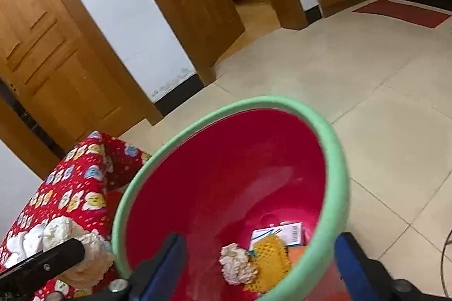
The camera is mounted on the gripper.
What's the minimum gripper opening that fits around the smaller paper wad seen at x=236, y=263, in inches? 2 in
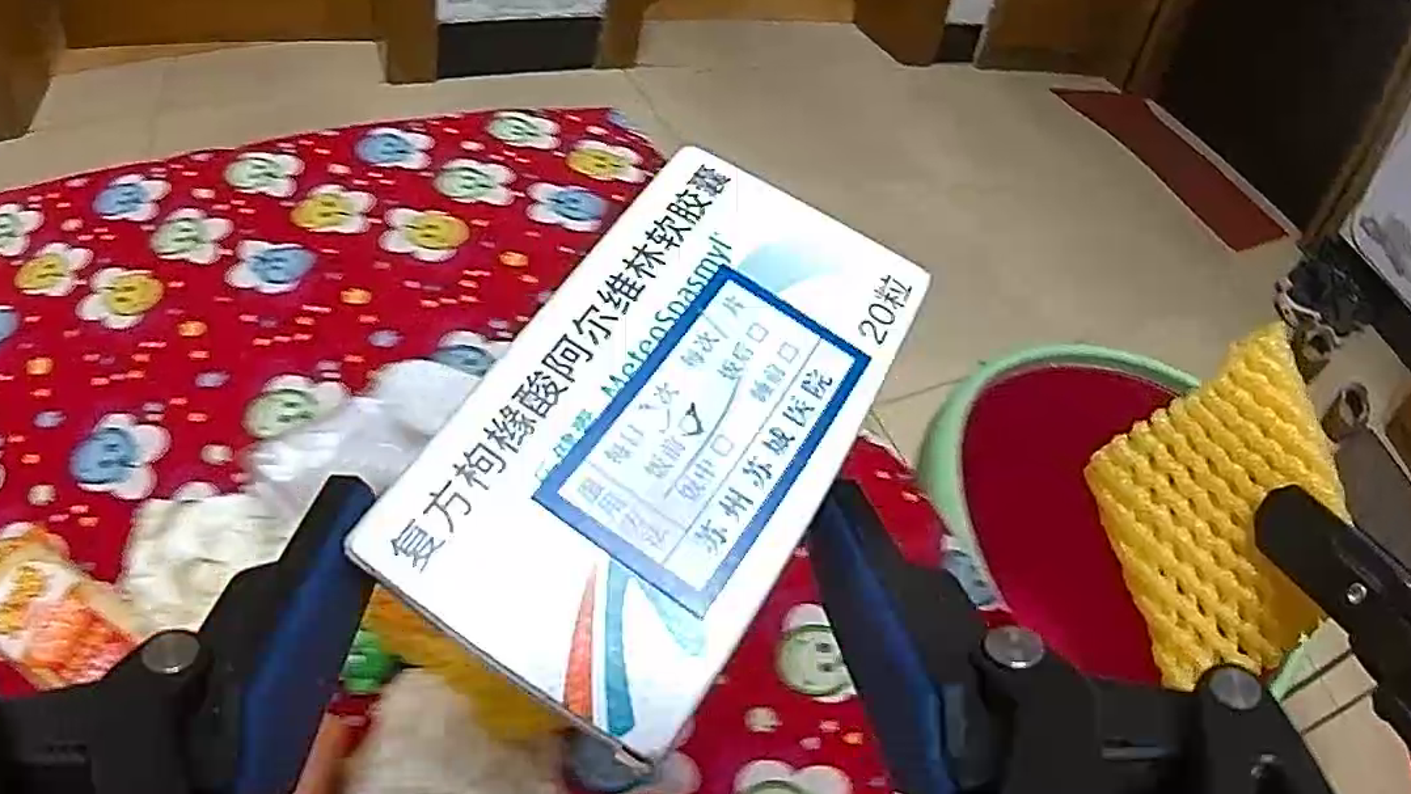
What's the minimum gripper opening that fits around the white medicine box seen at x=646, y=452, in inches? 2 in
